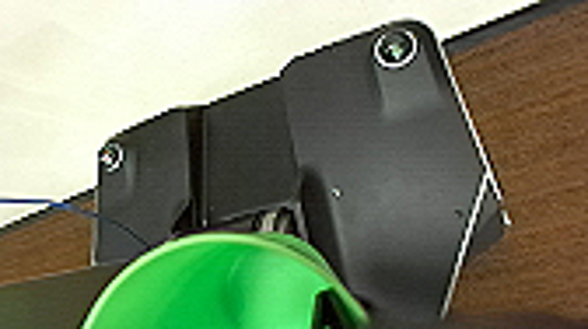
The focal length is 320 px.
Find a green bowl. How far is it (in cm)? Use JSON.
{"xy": [211, 281], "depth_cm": 16.6}
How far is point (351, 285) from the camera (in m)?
0.387
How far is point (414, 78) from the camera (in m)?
0.420
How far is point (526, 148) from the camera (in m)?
0.554
